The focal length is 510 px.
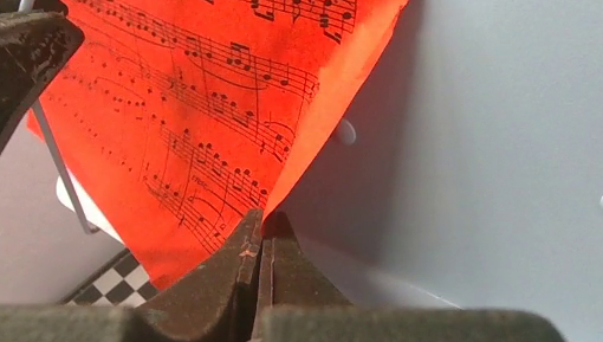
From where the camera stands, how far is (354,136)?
0.414 feet

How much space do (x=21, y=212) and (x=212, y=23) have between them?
0.665 meters

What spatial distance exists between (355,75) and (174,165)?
0.314ft

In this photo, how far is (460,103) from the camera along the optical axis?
0.332 feet

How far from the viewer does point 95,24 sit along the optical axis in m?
0.185

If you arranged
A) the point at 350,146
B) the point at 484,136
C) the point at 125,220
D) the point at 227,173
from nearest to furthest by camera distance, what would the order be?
1. the point at 484,136
2. the point at 350,146
3. the point at 227,173
4. the point at 125,220

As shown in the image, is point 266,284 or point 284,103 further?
point 284,103

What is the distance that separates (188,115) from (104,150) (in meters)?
0.072

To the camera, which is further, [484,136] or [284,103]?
[284,103]

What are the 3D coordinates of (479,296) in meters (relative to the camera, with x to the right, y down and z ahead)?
(0.043, 0.031, 0.127)

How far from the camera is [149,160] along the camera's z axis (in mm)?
197

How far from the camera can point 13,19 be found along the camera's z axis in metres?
0.127

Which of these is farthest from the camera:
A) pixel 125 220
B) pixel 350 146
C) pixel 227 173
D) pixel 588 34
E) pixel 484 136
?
pixel 125 220

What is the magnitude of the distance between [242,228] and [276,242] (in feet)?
0.043

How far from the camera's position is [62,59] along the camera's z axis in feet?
0.460

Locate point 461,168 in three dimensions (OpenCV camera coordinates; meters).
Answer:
(0.034, -0.001, 0.110)

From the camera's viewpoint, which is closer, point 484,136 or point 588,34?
point 588,34

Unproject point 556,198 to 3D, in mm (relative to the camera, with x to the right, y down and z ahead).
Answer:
(49, 5, 101)

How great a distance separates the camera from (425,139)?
0.366 ft

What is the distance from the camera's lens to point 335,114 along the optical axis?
0.117m

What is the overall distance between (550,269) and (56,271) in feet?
2.556

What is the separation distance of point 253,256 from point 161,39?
0.284 ft

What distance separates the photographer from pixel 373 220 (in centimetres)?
13.8
